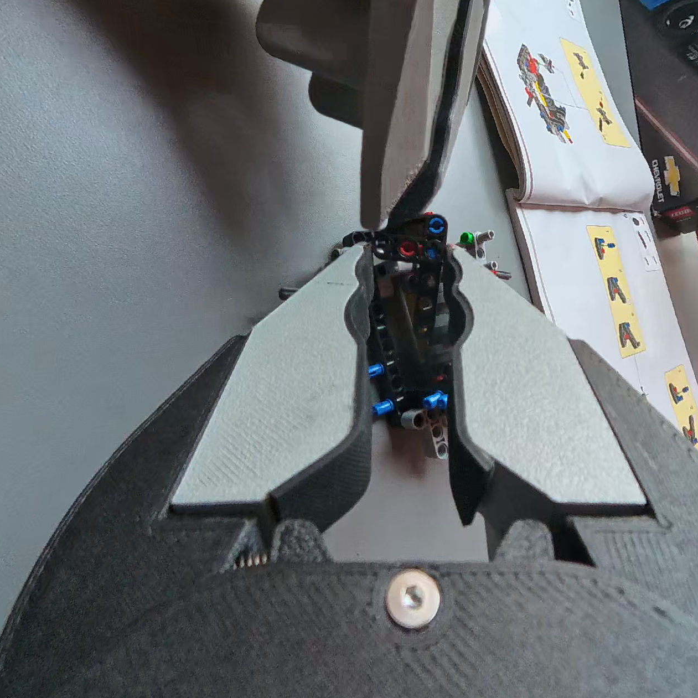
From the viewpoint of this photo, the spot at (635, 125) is 38.8 cm away.
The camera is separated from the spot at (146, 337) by 15.7 cm.
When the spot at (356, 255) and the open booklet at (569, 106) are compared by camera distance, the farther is the open booklet at (569, 106).
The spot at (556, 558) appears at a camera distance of 6.5 cm.
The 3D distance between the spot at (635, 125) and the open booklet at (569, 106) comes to 14.2 cm.
